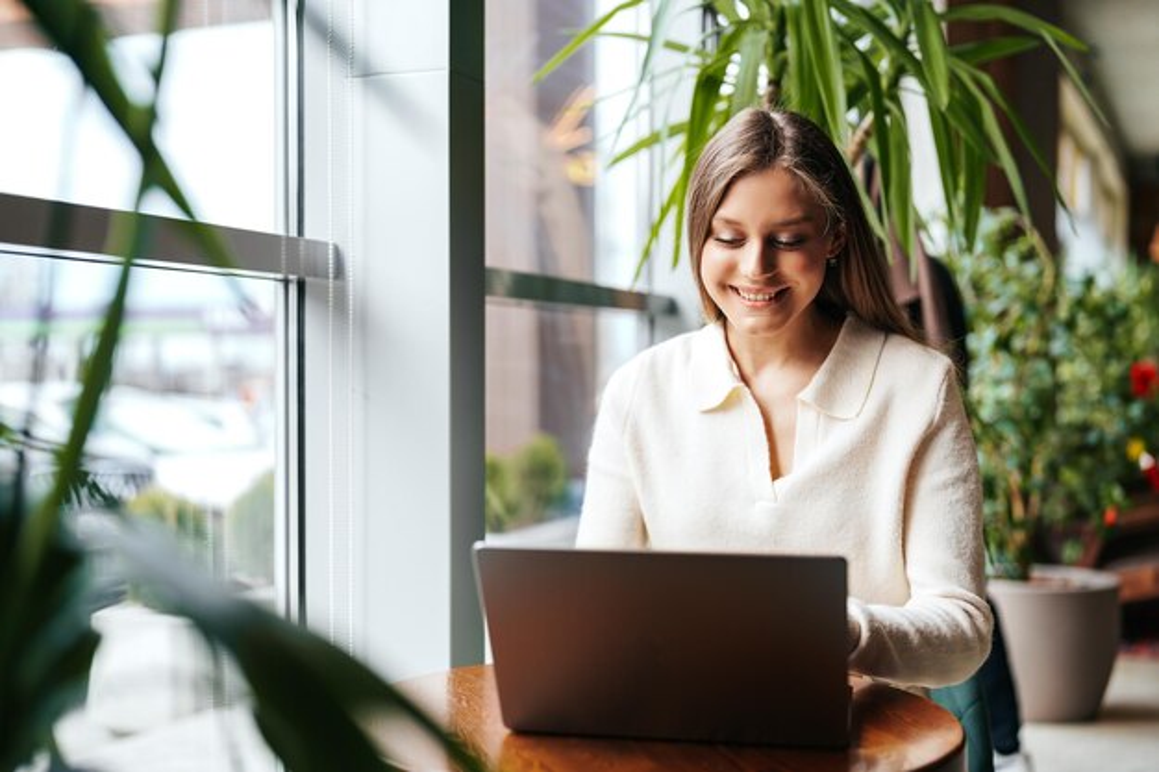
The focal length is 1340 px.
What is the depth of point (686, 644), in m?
1.163
